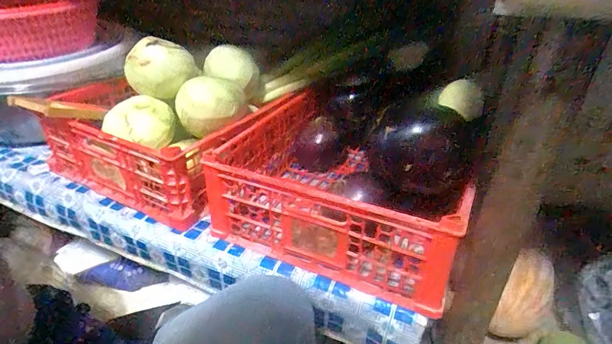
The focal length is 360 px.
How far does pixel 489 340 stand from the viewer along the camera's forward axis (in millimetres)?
611

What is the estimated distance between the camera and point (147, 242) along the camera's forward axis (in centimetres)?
58.2

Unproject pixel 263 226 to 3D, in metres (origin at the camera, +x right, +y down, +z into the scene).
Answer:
(-0.061, 0.079, 0.525)

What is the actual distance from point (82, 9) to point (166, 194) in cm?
45.6

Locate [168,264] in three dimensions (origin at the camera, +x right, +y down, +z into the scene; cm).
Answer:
(-22.6, 15.2, 59.3)

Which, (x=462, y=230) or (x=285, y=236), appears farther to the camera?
(x=285, y=236)

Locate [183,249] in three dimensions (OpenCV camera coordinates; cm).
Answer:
(-18.9, 12.0, 55.7)

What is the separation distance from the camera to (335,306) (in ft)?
1.591

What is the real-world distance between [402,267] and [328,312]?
0.422 feet

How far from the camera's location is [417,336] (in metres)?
0.448

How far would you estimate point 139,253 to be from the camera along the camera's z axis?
24.03 inches

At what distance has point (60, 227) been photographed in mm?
672

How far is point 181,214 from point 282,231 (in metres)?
0.182

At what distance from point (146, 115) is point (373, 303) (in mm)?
444

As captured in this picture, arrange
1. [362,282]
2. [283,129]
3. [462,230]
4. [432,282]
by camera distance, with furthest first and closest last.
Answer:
[283,129], [362,282], [432,282], [462,230]

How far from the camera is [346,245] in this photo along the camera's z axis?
47.2cm

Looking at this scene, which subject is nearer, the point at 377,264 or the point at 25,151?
the point at 377,264

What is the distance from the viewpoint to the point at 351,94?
2.344 ft

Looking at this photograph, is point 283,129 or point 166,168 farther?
point 283,129

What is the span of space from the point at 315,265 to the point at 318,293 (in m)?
0.039

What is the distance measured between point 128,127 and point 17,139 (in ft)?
1.235

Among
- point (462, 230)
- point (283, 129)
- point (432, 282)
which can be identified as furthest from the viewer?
point (283, 129)

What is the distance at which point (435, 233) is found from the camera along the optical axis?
391mm
